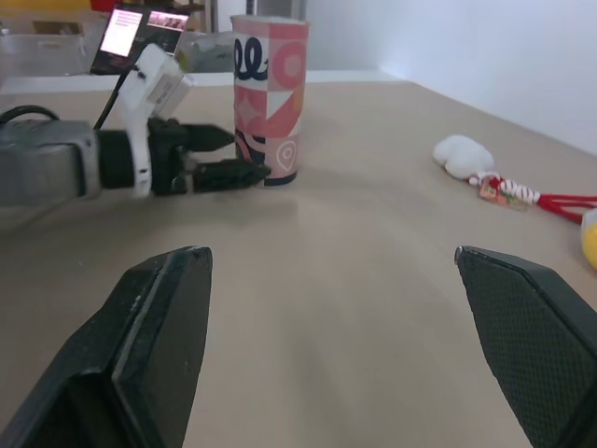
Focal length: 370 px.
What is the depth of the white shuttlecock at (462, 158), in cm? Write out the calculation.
Actual size ≈ 4.6 cm
Opposite edges: (449, 173), (477, 143)
Apparent size = √((477 - 449)² + (173 - 143)²) = 41 px
Depth = focal length × actual size / apparent size = 370 × 4.6 / 41 = 41.5 cm
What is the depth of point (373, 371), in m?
0.204
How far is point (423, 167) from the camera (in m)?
0.436
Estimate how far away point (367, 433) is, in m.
0.175
